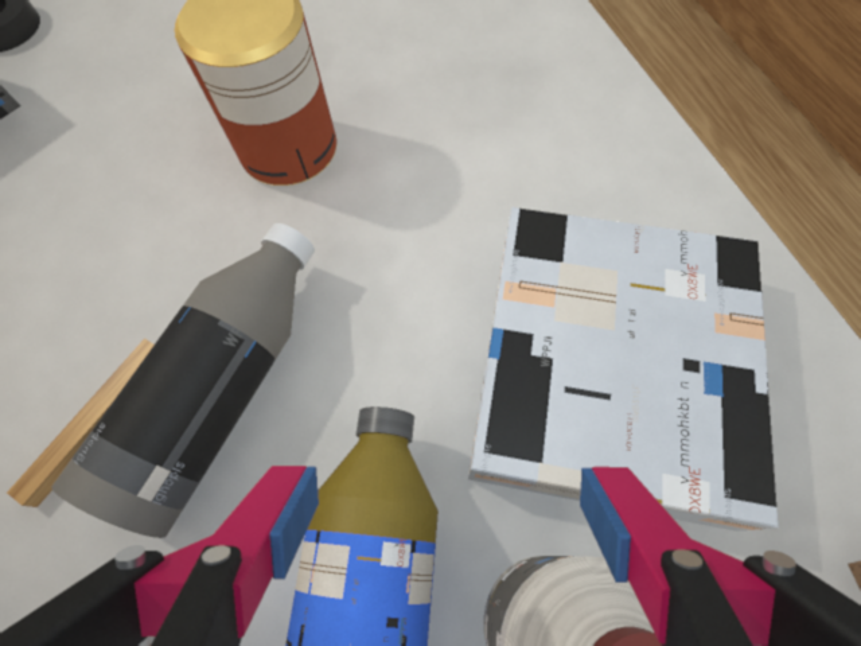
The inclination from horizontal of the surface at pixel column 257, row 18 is 0 degrees.
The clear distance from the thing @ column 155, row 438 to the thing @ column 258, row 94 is 2.2 inches.
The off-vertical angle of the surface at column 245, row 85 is 0 degrees.
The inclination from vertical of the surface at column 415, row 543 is 43 degrees.
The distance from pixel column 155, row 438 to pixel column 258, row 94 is 7.8 inches.
